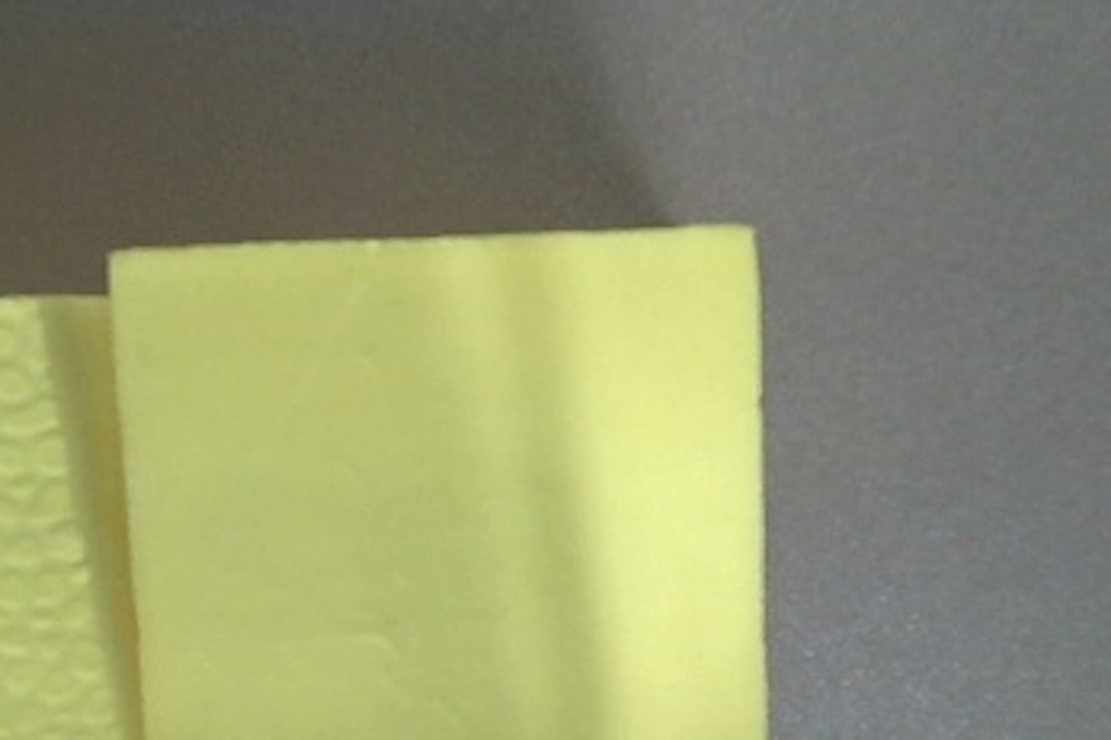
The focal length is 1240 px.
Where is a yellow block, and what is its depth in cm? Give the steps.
Location: (449, 549)
Opposite edges: (134, 572), (758, 561)
Apparent size = sqrt((758 - 134)^2 + (572 - 561)^2) = 624 px
Actual size ≈ 5.7 cm
Depth = focal length * actual size / apparent size = 1240 * 5.7 / 624 = 11.3 cm
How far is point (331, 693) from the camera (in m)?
0.116
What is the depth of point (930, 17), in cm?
15.9
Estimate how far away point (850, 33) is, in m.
0.161
